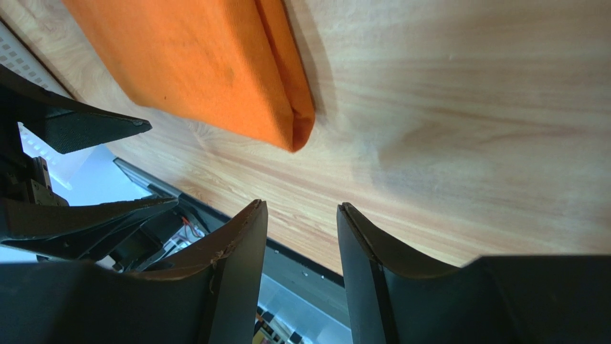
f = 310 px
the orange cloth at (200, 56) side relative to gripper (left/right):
Left
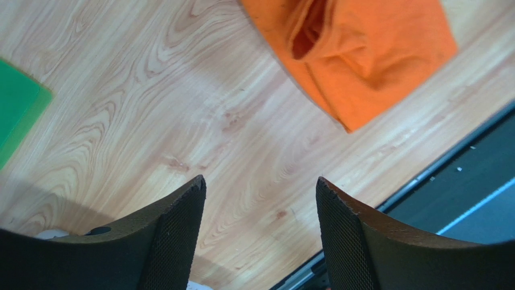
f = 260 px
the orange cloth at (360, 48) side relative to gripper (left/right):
Right
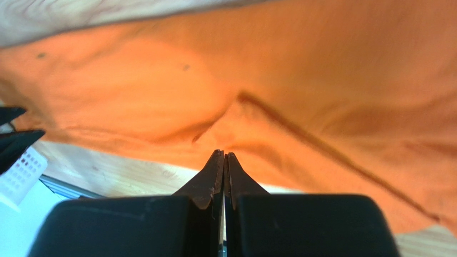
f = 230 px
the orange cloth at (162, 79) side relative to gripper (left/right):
Left
